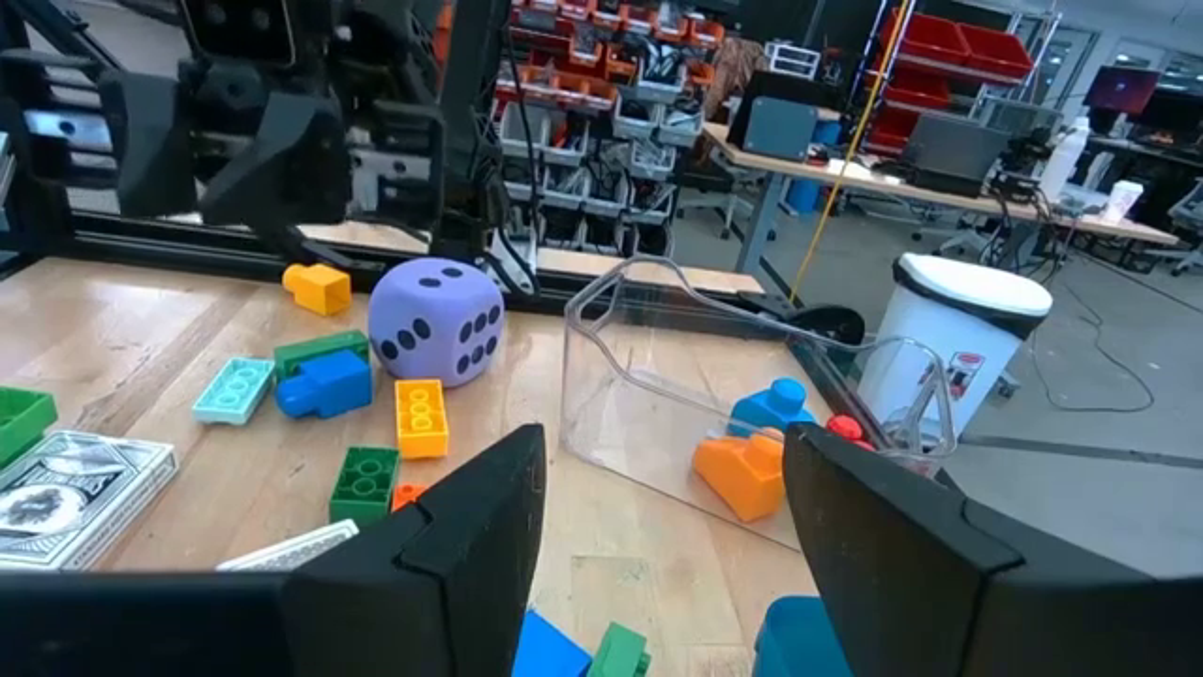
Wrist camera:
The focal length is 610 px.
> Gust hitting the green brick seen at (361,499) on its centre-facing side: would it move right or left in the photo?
left
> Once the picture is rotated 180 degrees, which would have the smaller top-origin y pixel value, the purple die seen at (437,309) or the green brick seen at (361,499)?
the green brick
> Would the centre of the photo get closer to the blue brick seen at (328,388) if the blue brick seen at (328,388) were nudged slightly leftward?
no
